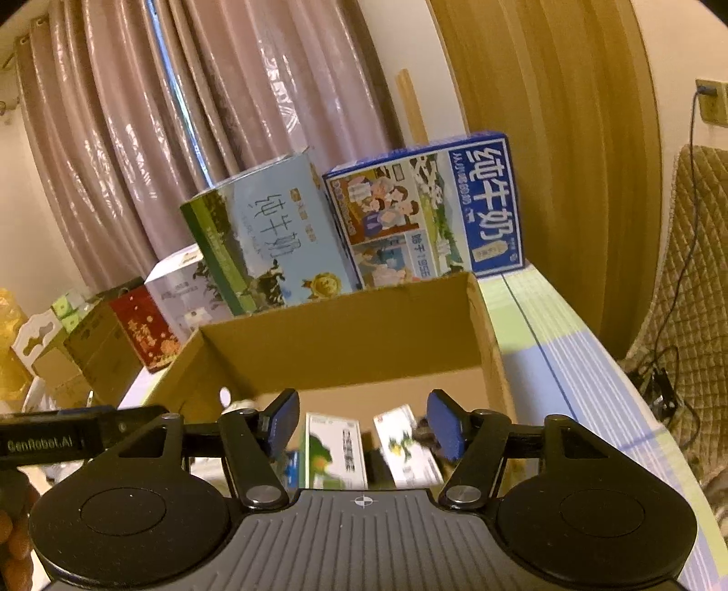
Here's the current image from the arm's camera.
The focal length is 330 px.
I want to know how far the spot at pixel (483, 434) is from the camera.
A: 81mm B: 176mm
A
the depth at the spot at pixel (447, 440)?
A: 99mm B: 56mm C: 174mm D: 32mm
A
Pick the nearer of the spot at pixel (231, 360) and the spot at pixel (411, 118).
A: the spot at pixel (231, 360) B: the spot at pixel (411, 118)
A
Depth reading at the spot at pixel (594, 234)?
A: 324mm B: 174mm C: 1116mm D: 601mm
D
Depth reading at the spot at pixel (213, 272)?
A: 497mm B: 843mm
A
